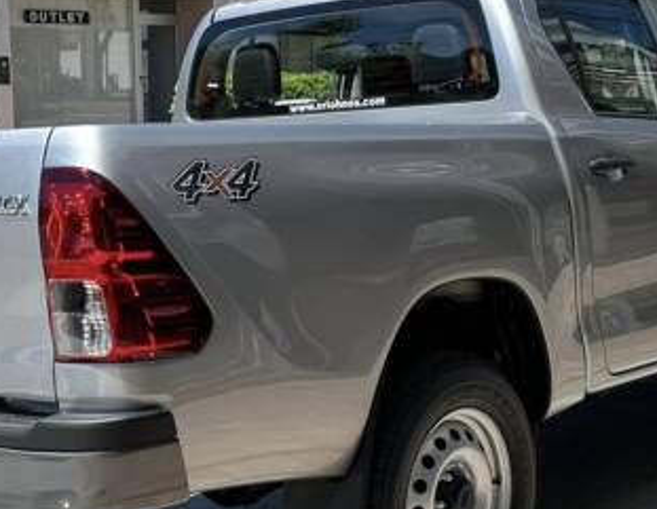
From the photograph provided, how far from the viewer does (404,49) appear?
4.78 meters

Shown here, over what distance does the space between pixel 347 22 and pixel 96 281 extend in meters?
2.31

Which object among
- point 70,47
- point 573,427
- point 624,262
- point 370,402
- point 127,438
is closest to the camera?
point 127,438

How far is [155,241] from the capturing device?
300 cm

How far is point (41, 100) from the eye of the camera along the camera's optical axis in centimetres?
2195

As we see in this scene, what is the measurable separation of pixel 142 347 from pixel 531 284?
1442 mm

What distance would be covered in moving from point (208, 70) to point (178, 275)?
2537 millimetres

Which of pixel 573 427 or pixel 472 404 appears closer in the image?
pixel 472 404

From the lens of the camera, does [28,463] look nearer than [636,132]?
Yes

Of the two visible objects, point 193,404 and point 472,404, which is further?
point 472,404

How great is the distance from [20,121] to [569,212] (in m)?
19.0

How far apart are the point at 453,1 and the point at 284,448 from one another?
1958mm

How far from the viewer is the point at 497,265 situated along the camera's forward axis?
3.85 metres

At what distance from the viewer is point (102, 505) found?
9.74 feet

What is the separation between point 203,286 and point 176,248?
0.11 meters

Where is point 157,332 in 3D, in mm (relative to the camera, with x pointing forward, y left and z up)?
(3010, 383, -175)

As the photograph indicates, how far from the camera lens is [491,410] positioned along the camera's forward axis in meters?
3.90

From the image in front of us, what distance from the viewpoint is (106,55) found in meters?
22.8

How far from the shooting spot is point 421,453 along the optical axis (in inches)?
147

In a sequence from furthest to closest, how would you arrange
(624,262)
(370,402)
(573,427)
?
(573,427), (624,262), (370,402)

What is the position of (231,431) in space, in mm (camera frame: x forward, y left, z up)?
(3194, 231, -421)

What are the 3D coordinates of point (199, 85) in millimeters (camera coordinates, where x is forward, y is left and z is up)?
(5462, 527, 693)

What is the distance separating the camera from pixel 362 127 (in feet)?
11.7
